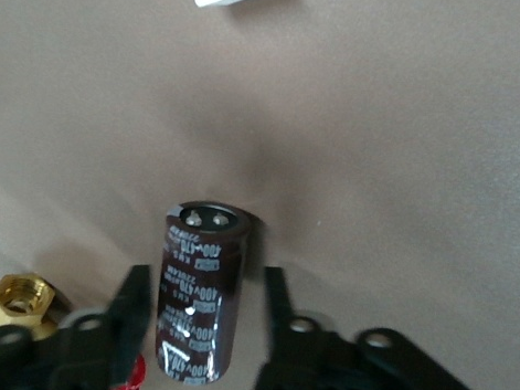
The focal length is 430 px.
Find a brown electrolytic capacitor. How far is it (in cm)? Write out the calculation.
Position in the image: (202, 297)
Opposite edges: (184, 383), (211, 202)
Apparent size = sqrt((211 - 184)**2 + (383 - 202)**2) = 183 px
Actual size ~ 6.6 cm
Distance = focal length * actual size / apparent size = 430 * 6.6 / 183 = 15.5 cm
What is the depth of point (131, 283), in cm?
14.7
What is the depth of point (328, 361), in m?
0.107
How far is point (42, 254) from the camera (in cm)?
19.3
